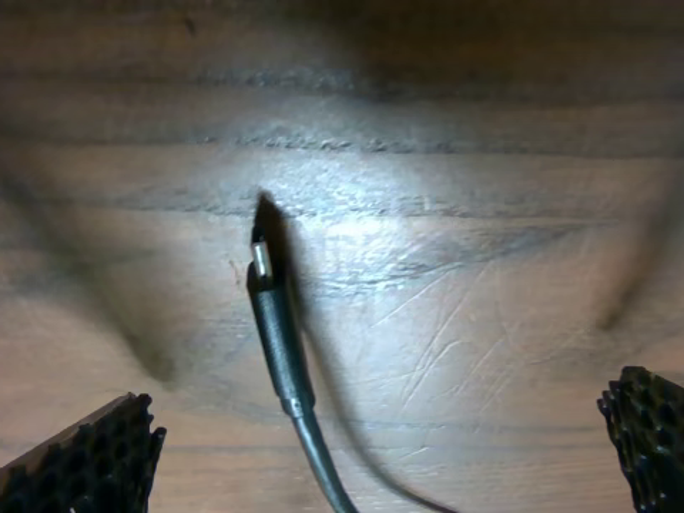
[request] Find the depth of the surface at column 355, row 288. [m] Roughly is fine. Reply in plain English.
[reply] The surface at column 355, row 288 lies at roughly 0.09 meters from the camera.
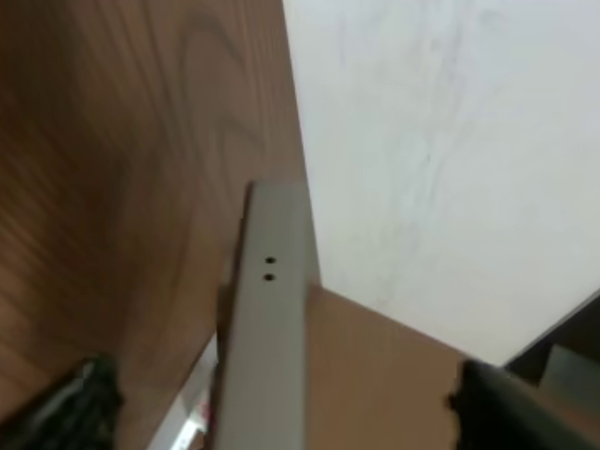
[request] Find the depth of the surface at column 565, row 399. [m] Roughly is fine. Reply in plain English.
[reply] The surface at column 565, row 399 lies at roughly 0.98 meters from the camera.
